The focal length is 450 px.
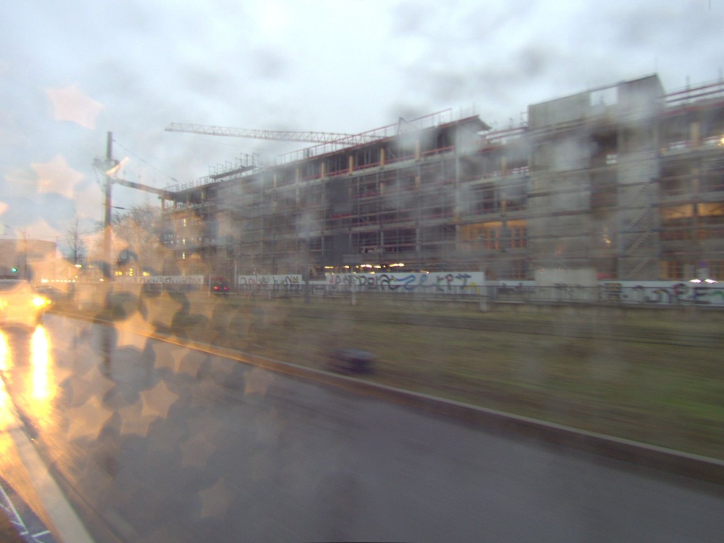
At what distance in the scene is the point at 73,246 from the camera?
2821cm

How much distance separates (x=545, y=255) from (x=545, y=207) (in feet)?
15.3

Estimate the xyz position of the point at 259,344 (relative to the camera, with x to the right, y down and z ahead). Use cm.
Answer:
(-243, 169, 1077)

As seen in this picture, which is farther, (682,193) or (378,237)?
(378,237)

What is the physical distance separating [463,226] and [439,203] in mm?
8042

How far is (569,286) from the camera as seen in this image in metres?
37.1

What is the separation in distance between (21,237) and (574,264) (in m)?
46.8

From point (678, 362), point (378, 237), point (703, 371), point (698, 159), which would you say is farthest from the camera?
point (378, 237)

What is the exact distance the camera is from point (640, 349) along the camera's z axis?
477 inches

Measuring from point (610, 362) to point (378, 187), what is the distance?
4904cm

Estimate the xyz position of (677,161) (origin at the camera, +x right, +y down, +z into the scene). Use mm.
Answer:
(26275, -8885, 37572)

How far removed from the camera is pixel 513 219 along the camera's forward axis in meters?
46.4

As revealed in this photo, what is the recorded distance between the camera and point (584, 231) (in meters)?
42.1

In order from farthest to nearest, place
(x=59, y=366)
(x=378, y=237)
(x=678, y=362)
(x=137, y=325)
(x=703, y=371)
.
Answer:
1. (x=378, y=237)
2. (x=137, y=325)
3. (x=678, y=362)
4. (x=59, y=366)
5. (x=703, y=371)

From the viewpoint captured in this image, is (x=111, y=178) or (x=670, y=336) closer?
(x=670, y=336)

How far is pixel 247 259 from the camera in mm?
73114

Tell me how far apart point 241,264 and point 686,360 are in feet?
239

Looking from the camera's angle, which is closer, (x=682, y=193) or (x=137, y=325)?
(x=137, y=325)

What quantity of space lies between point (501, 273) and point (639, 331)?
3934cm

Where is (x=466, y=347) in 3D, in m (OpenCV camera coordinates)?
(2.74, 1.93, 11.79)

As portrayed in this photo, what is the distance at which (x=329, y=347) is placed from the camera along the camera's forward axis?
1054cm

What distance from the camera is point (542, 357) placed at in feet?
30.4

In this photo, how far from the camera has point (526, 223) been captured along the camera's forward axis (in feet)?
146
